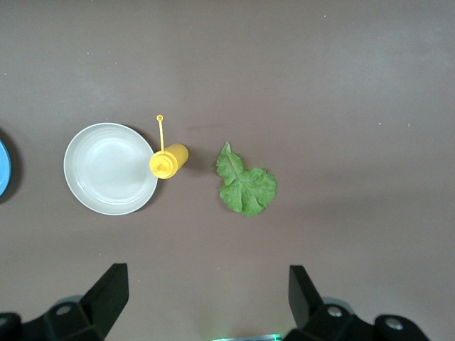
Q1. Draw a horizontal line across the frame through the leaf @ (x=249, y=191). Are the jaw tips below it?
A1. Yes

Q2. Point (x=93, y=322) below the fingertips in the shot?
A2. Yes

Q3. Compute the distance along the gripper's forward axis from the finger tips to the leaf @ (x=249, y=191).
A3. 43.7 cm

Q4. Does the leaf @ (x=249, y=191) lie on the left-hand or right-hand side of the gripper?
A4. Right

